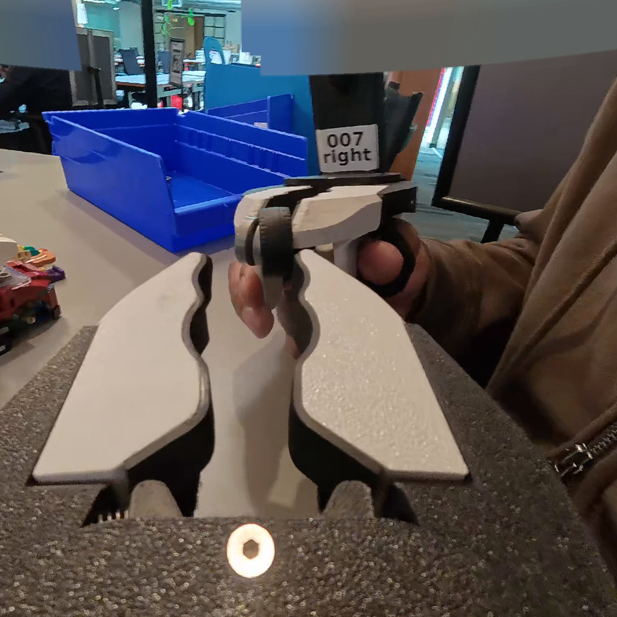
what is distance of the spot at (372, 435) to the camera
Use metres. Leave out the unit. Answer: 0.072
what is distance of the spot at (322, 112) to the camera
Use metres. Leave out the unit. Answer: 0.246
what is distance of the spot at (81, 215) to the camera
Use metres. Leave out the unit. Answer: 0.440
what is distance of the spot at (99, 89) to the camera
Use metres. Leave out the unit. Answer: 1.613
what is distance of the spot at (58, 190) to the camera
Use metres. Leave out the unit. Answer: 0.500
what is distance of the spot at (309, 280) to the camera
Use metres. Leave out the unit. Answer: 0.111
